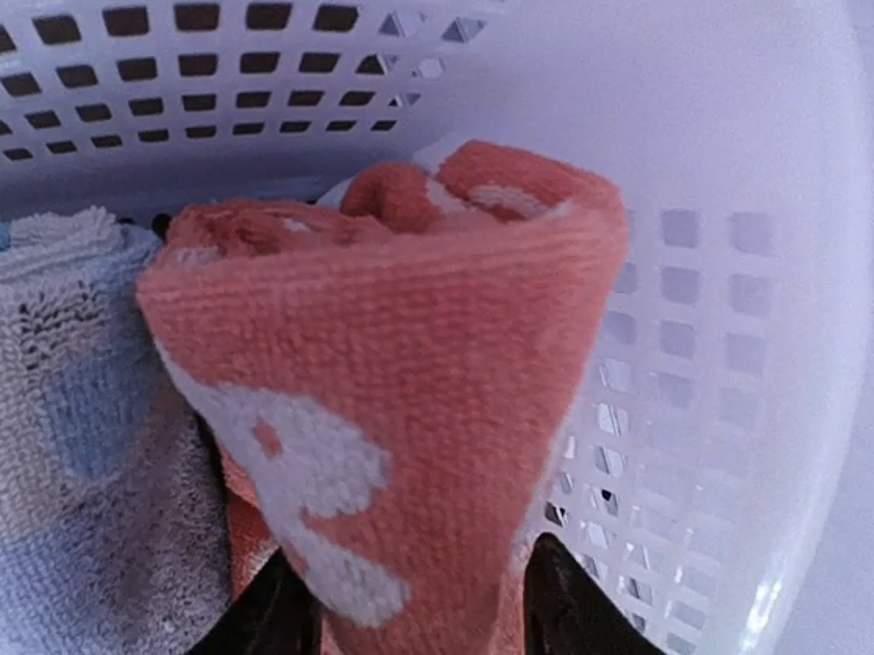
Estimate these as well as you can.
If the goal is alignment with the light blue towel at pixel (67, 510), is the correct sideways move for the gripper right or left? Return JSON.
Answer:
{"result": "left"}
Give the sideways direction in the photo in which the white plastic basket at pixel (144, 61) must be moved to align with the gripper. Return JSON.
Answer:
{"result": "right"}
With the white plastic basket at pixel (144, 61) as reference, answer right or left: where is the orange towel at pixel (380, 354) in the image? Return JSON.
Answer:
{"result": "right"}
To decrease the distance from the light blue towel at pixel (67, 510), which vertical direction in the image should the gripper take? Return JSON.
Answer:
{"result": "up"}
